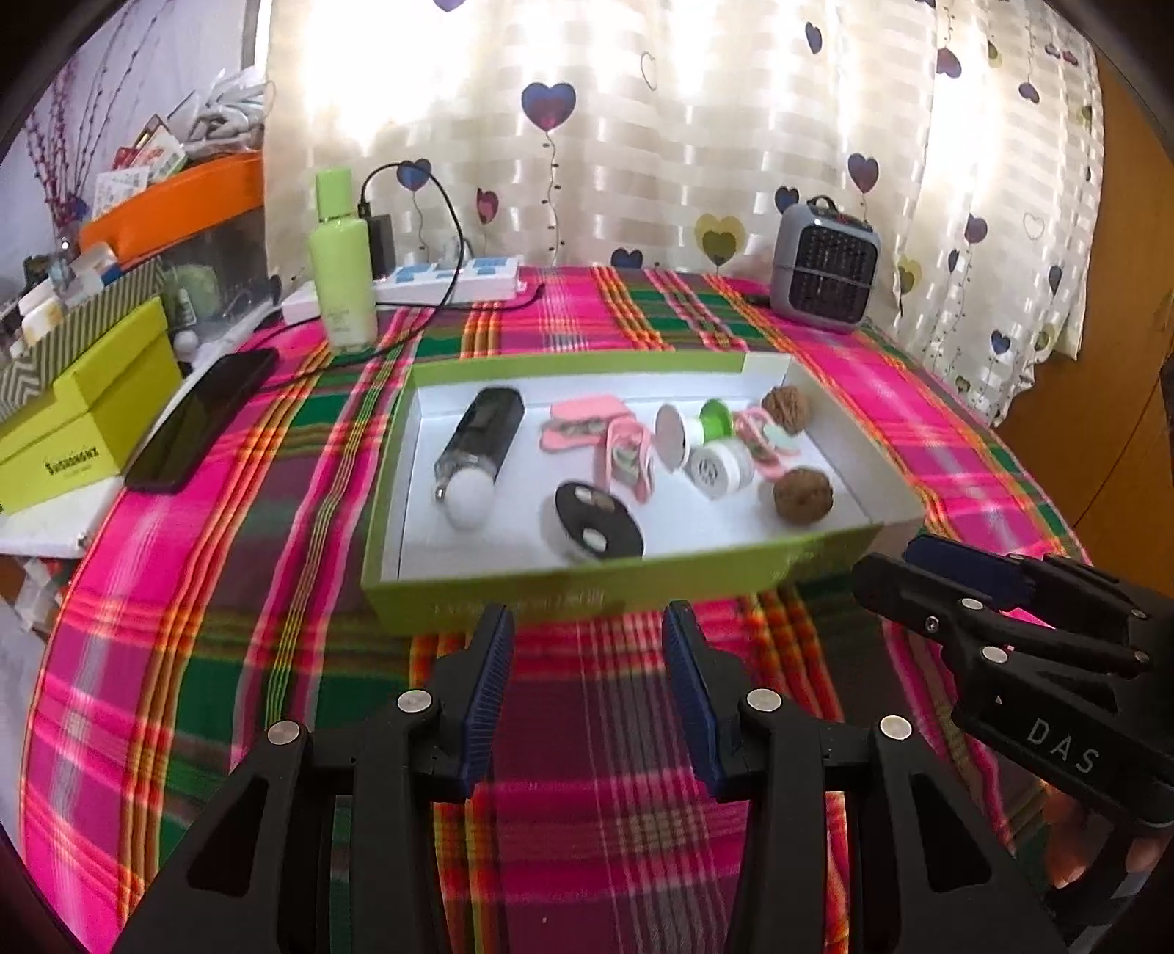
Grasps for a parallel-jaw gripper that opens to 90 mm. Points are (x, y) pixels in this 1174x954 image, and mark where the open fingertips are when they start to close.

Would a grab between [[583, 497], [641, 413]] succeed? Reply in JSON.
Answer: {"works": true}

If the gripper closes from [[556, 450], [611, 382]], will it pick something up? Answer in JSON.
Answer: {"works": false, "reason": "blocked"}

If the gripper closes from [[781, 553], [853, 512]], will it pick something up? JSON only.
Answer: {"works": false, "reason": "slips"}

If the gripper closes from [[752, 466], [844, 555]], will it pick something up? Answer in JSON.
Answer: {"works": false, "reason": "blocked"}

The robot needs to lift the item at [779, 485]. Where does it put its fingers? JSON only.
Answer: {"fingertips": [[770, 485], [810, 540]]}

